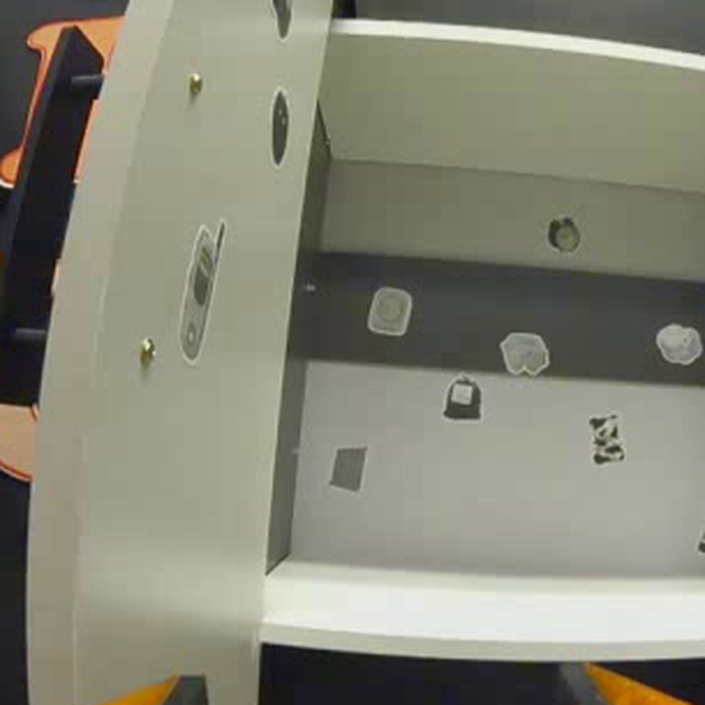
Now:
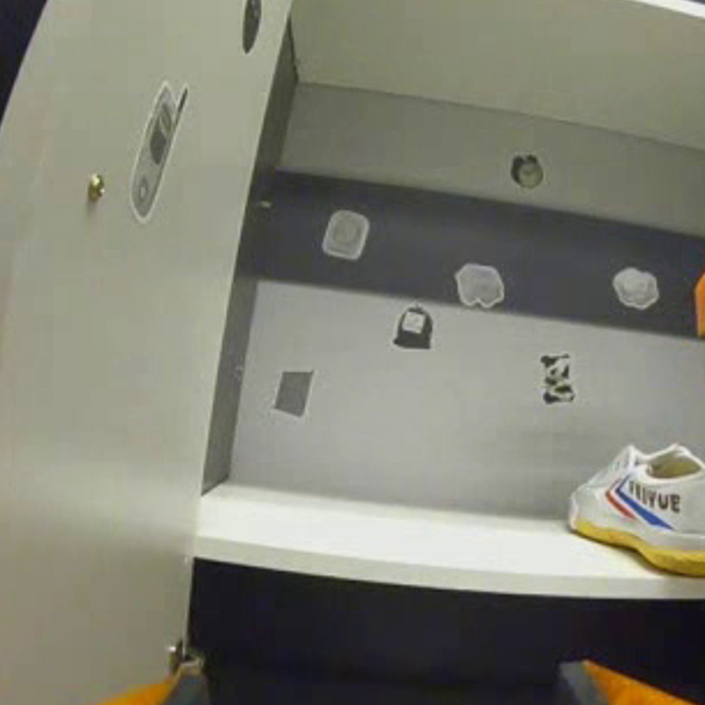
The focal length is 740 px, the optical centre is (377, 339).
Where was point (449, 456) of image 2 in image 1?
[505, 520]
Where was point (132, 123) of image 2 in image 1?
[176, 274]
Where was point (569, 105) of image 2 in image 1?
[600, 165]
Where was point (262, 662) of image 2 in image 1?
out of view
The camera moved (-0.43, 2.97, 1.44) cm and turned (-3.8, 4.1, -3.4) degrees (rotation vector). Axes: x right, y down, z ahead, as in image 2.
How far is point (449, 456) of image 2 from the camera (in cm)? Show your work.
In image 1: (505, 520)
Lens distortion: too large to triangulate
Depth ≈ 63.2 cm
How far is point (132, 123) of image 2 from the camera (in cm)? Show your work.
In image 1: (176, 274)
Lens distortion: too large to triangulate
Depth ≈ 20.4 cm
